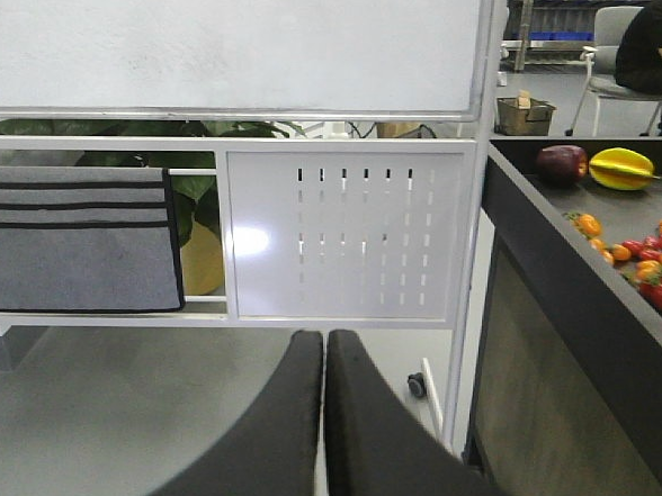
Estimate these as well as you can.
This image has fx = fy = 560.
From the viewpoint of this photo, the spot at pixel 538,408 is 0.885 meters away.
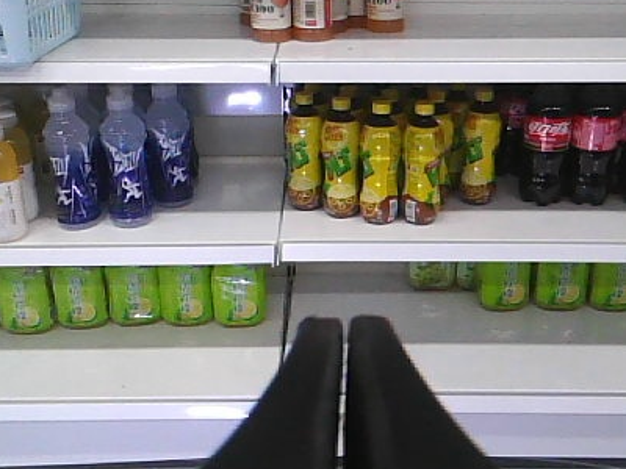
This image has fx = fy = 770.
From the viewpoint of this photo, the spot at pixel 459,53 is 1.122 meters away.
